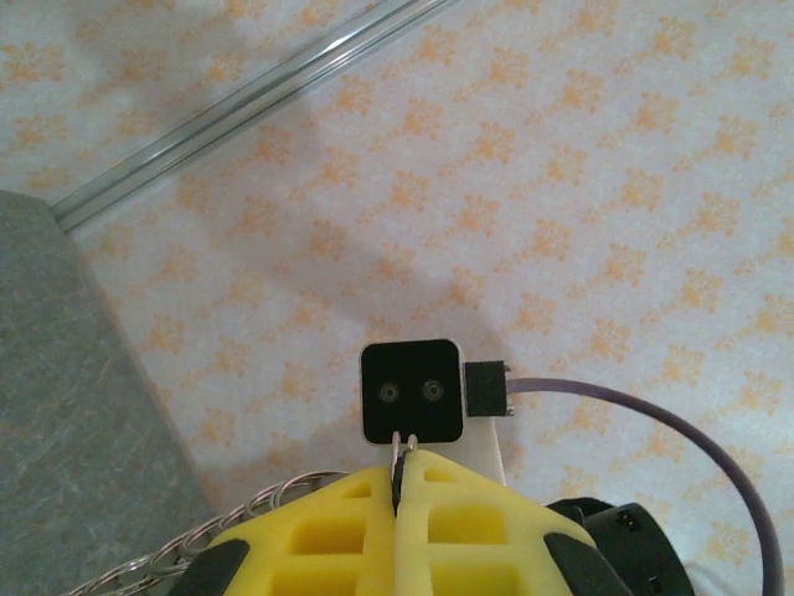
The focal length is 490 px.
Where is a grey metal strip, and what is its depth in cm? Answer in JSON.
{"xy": [379, 25], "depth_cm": 59.8}
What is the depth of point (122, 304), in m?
0.65
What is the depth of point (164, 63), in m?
0.50
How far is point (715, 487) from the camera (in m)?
0.59
